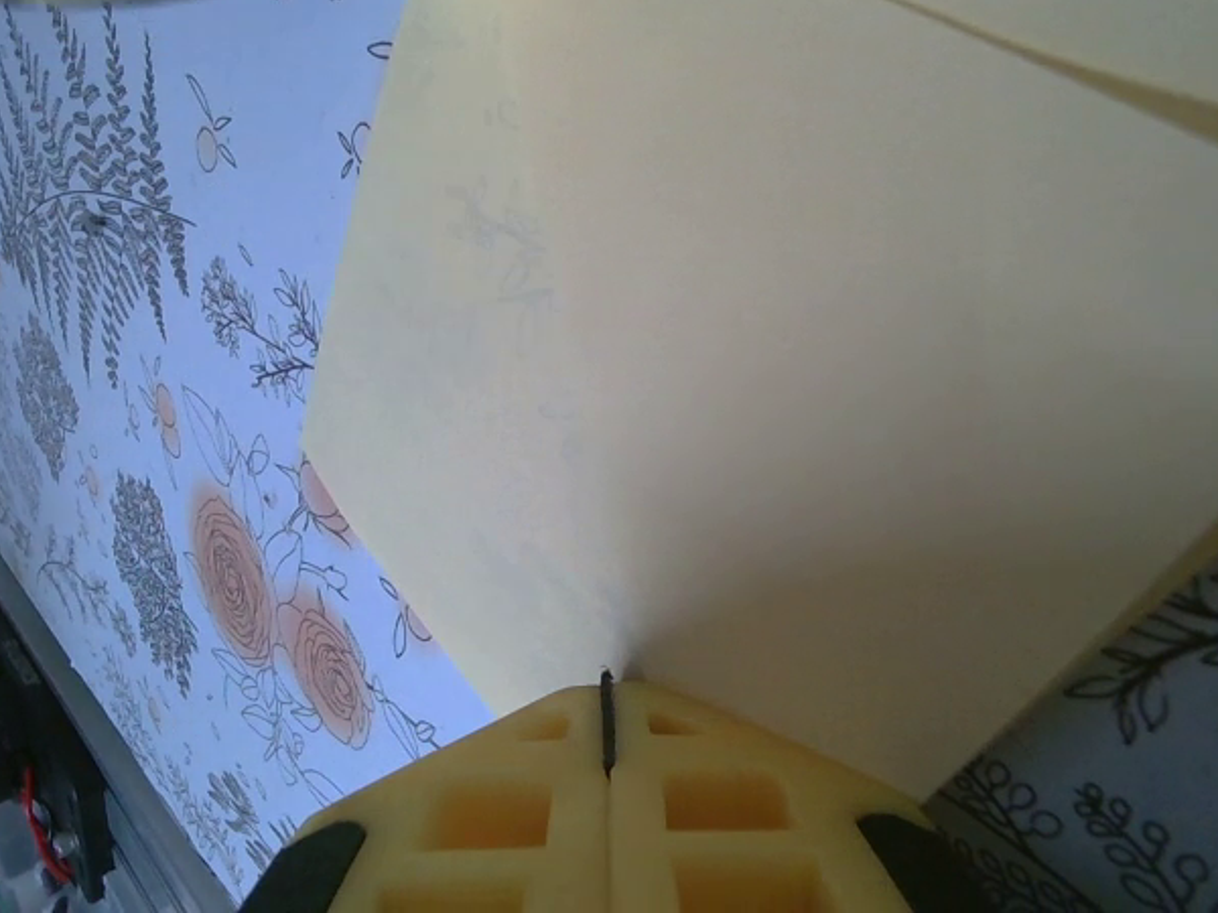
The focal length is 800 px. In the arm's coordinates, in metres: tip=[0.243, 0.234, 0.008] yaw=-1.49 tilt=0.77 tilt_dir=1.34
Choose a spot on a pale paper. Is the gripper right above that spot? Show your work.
Pale paper: at (1147, 11)
Going straight down, the gripper lands at: (624, 718)
Gap right in the image ≈ 0.046 m
Gap up in the image ≈ 0.069 m
Image right, in the arm's axes = (cos(yaw), sin(yaw)) = (cos(-1.49), sin(-1.49)) = (0.081, -0.997)
Image up, in the arm's axes = (-sin(yaw), cos(yaw)) = (0.997, 0.081)
Move = gap right * image right + gap up * image up = 0.046 * (0.081, -0.997) + 0.069 * (0.997, 0.081) = (0.073, -0.040) m
New position = tip + move = (0.243, 0.234) + (0.073, -0.040) = (0.316, 0.194) m
Length of the move = sqrt(0.073^2 + (-0.040)^2) = 0.083 m
Lined up (within 0.02 m)? 0.083 >= 0.02, so no
